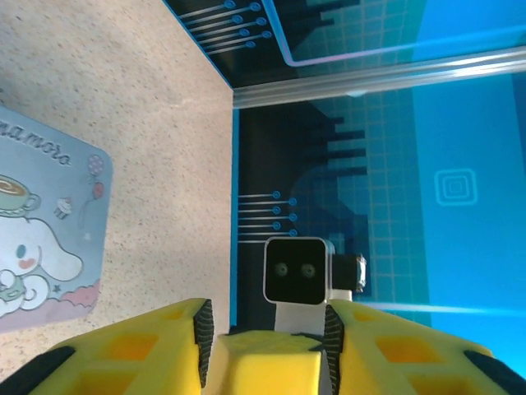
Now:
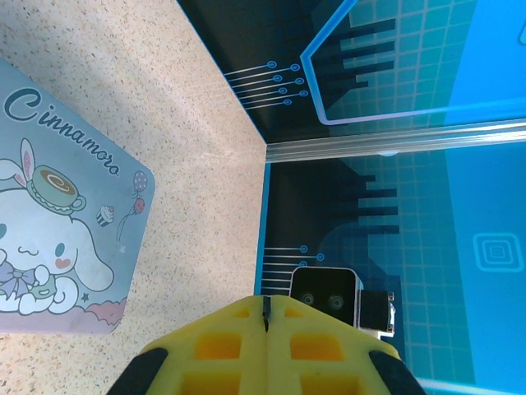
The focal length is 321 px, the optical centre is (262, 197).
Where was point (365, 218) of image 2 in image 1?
[334, 161]
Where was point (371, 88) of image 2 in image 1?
[338, 26]
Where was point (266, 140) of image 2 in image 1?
[232, 85]
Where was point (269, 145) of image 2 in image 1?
[235, 90]
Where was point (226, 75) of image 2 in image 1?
[181, 18]
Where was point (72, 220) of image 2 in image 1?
[28, 220]
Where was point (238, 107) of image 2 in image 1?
[198, 53]
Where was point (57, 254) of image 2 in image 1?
[19, 256]
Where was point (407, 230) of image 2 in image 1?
[374, 171]
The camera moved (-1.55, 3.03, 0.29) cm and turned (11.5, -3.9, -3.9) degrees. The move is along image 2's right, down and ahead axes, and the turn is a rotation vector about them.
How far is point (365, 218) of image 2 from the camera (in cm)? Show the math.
Same point in image 1: (334, 161)
Lens distortion: small
With the camera's turn undone = (334, 161) rotated by (-11.5, 3.9, 3.9) degrees = (357, 231)
Disparity in y = 231 - 218 = 13 px
Pixels from centre = 231 - 197 = 34 px
Depth = (focal length * move down - pixels from centre * move ahead) / disparity = (321 * 3.03 - 34 * 0.29) / 13 = (972.63 - 9.86) / 13 = 962.77 / 13 = 74.1 cm
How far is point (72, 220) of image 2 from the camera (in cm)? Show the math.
Same point in image 1: (28, 220)
Lens distortion: small
With the camera's turn undone = (28, 220) rotated by (-11.5, 3.9, 3.9) degrees = (51, 269)
Disparity in y = 269 - 220 = 49 px
Pixels from centre = 269 - 197 = 72 px
Depth = (focal length * move down - pixels from centre * move ahead) / disparity = (321 * 3.03 - 72 * 0.29) / 49 = (972.63 - 20.88) / 49 = 951.75 / 49 = 19.4 cm
